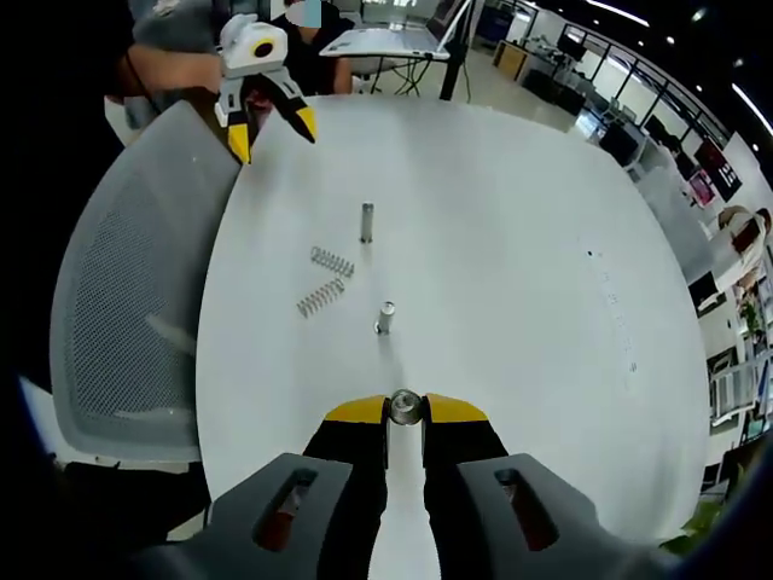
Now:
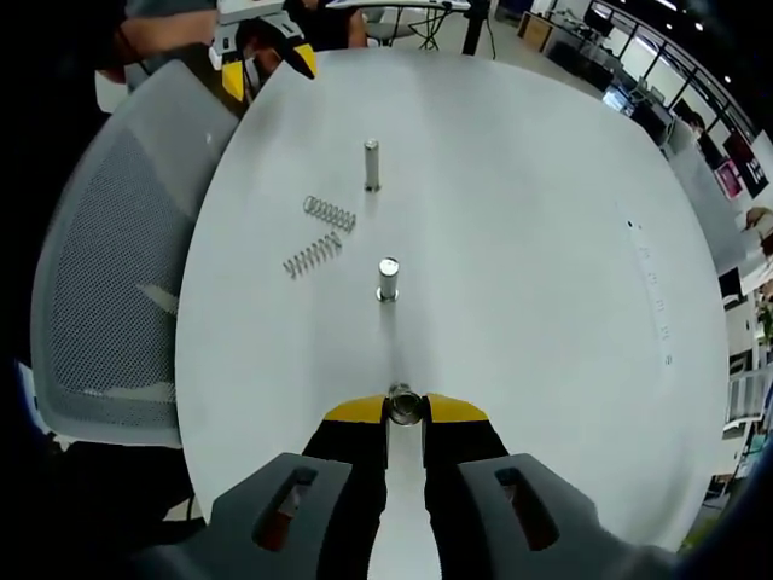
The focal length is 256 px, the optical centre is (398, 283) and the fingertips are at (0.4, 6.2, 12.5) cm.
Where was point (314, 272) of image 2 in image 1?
[322, 310]
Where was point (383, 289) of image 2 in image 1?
[381, 323]
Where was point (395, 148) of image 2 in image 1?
[386, 199]
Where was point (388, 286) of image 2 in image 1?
[385, 322]
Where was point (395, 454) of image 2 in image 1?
[395, 455]
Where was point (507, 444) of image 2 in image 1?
[506, 444]
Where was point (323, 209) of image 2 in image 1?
[326, 258]
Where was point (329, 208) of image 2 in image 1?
[331, 257]
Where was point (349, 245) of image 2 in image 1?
[350, 289]
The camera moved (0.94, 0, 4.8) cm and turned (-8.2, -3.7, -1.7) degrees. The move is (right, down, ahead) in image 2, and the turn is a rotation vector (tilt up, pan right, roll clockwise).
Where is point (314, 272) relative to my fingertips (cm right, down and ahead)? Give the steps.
Match in image 1: (322, 310)
Lens distortion: small
Corrected for the turn = (322, 310) rotated by (8.2, 3.7, 1.7) degrees = (340, 271)
Parallax in x = 340 − 314 = 26 px
Pixels from centre = 340 − 398 = -58 px
Depth = (focal length × move right − pixels from centre × move ahead) / parallax = (256 × 0.94 − (-58) × 4.8) / 26 = (240.64 − (-278.4)) / 26 = 519.04 / 26 = 20.0 cm
Right of the camera ≈ -6.8 cm
Down from the camera ≈ -0.9 cm
Offset = (right, down, depth) − fingertips = (-6.8, -0.9, 20.0) − (0.4, 6.2, 12.5) = (-7.2, -7.1, 7.5) cm
Between the fingers? no
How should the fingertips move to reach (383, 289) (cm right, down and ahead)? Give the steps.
Match in image 1: (381, 323)
Lens distortion: small
Corrected for the turn = (381, 323) rotated by (8.2, 3.7, 1.7) degrees = (397, 286)
Parallax in x = 397 − 383 = 14 px
Pixels from centre = 397 − 398 = -1 px
Depth = (focal length × move right − pixels from centre × move ahead) / parallax = (256 × 0.94 − (-1) × 4.8) / 14 = (240.64 − (-4.8)) / 14 = 245.44 / 14 = 17.5 cm
Right of the camera = (x − centre x) × depth / focal length = (383 − 398) × 17.5 / 256 = -1.0 cm
Down from the camera = (y − centre y) × depth / focal length = (289 − 283) × 17.5 / 256 = 0.4 cm
Offset = (right, down, depth) − fingertips = (-1.0, 0.4, 17.5) − (0.4, 6.2, 12.5) = (-1.4, -5.8, 5.0) cm
Between the fingers? no
